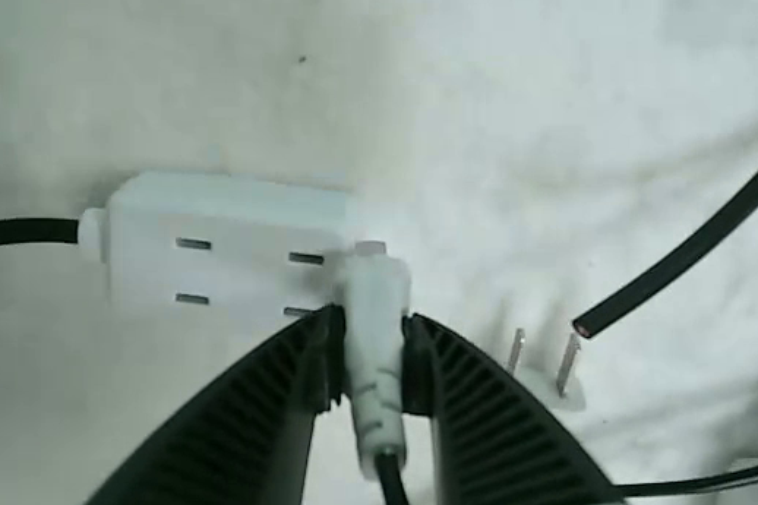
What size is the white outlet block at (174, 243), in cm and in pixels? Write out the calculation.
True size: about 5.9 cm
Edge pixels: (79, 232), (336, 262)
Apparent size = sqrt((336 - 79)^2 + (262 - 232)^2) = 259 px
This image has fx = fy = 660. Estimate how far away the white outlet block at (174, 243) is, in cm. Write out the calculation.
Distance = focal length * true size / apparent size = 660 * 5.9 / 259 = 15.0 cm
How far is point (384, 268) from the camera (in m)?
0.138
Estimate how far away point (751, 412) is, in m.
0.169
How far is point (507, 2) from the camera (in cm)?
12.9
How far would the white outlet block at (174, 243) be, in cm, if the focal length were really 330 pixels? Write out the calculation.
Distance = focal length * true size / apparent size = 330 * 5.9 / 259 = 7.5 cm
